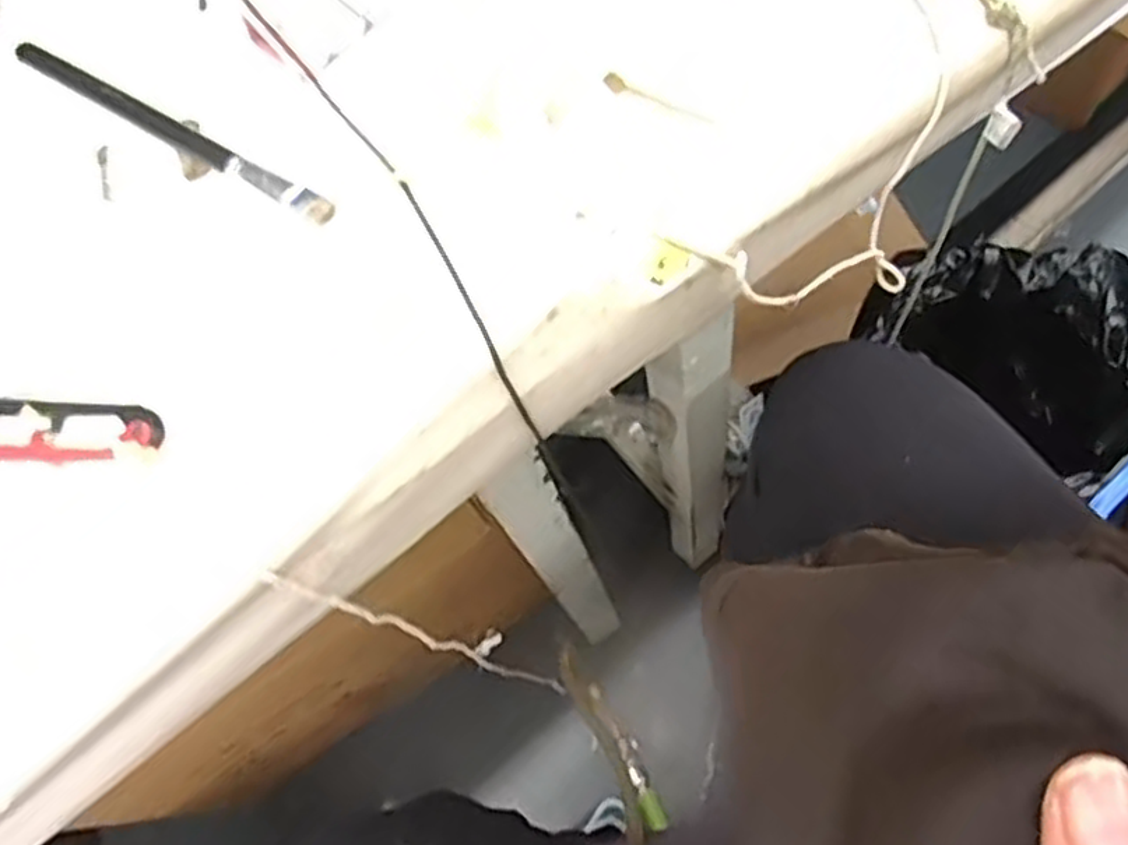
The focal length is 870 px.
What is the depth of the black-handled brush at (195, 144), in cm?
33.5
